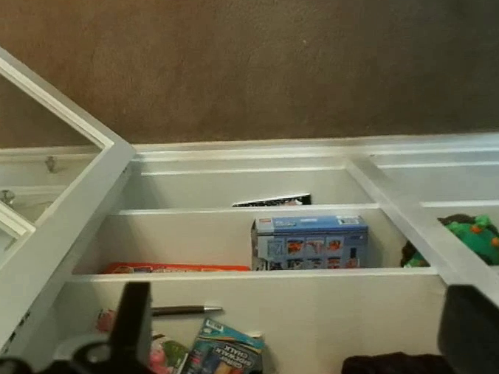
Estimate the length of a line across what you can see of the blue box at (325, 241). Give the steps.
True size ~ 20.2 cm
Edges: (252, 243), (370, 241)
Apparent size = sqrt((370 - 252)**2 + (243 - 241)**2) = 118 px
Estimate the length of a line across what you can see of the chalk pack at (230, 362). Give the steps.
True size ~ 10.0 cm
Edges: (192, 348), (260, 373)
Apparent size = sqrt((260 - 192)**2 + (373 - 348)**2) = 72 px
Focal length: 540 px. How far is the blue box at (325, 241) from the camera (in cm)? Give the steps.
Depth = focal length * true size / apparent size = 540 * 20.2 / 118 = 92.4 cm
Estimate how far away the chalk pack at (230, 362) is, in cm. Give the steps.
Depth = focal length * true size / apparent size = 540 * 10.0 / 72 = 75.0 cm
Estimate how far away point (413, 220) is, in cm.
82.4
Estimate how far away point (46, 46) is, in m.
1.294
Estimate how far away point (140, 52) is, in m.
1.278
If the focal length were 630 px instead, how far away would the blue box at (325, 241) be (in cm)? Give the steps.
Depth = focal length * true size / apparent size = 630 * 20.2 / 118 = 107.8 cm
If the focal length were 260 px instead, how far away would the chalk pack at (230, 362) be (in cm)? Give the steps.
Depth = focal length * true size / apparent size = 260 * 10.0 / 72 = 36.1 cm
